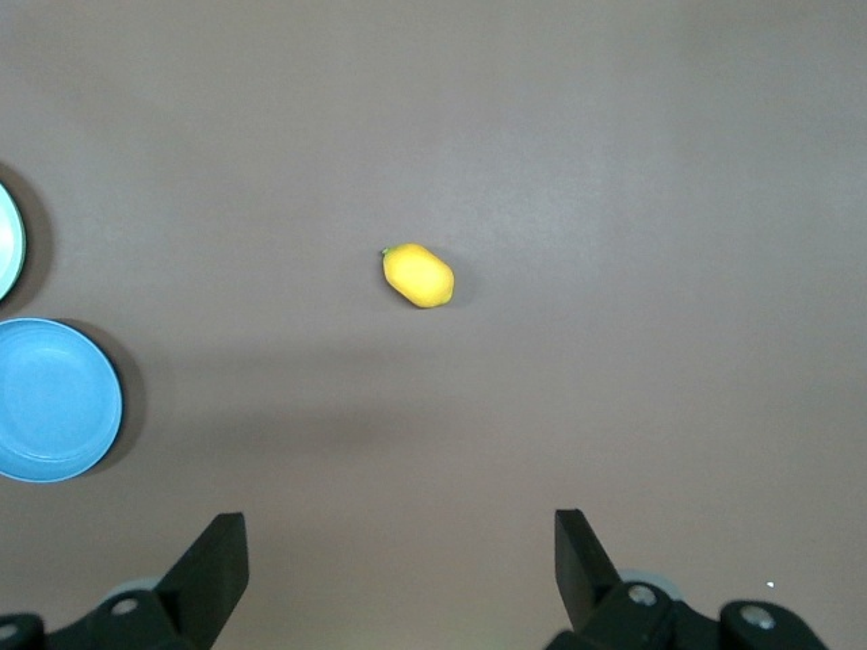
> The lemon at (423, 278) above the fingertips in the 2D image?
Yes
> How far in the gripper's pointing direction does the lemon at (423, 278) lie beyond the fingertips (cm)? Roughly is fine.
Approx. 41 centimeters
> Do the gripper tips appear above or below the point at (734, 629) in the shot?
Above
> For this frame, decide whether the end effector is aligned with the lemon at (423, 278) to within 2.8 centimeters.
No
